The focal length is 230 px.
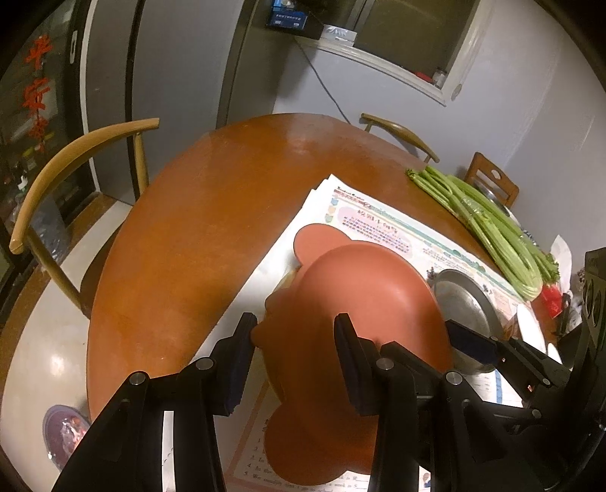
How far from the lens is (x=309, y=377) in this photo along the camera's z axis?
11.3 cm

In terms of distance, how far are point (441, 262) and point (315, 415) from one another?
0.276m

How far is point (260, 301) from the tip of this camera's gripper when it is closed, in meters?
0.053

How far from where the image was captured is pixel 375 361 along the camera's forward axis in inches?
3.06

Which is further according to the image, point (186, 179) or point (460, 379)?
point (186, 179)

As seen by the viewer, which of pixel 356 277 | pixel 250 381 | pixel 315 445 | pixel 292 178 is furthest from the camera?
pixel 292 178

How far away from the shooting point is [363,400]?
0.066 m

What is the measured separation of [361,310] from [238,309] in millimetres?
88

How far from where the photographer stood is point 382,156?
496 mm

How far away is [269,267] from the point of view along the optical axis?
0.197 meters

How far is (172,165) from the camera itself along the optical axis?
0.830ft

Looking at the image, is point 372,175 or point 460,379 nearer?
point 460,379

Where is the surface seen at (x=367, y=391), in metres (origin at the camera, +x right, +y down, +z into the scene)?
(0.023, 0.045, 0.068)

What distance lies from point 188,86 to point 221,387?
891 millimetres

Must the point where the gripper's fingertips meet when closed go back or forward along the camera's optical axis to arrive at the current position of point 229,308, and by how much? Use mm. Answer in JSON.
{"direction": "forward", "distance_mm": 33}

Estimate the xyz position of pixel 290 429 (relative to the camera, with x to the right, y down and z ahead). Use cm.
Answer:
(-0.4, 8.7, 9.6)

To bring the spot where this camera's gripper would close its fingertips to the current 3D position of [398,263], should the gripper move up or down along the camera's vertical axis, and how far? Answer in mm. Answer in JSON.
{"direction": "up", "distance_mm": 32}

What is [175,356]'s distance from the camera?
12.9 cm

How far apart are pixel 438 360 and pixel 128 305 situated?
0.236 metres

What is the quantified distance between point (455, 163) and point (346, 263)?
1505mm

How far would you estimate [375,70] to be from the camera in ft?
2.958

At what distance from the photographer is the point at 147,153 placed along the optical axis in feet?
2.654

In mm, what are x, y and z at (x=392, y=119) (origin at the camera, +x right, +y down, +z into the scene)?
(533, -802, 1089)

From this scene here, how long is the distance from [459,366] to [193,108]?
95.3 centimetres

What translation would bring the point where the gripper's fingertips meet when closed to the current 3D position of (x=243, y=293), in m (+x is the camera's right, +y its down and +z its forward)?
(-0.043, -0.008, 0.044)

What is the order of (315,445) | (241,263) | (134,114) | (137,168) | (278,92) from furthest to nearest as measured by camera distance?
1. (278,92)
2. (134,114)
3. (137,168)
4. (241,263)
5. (315,445)
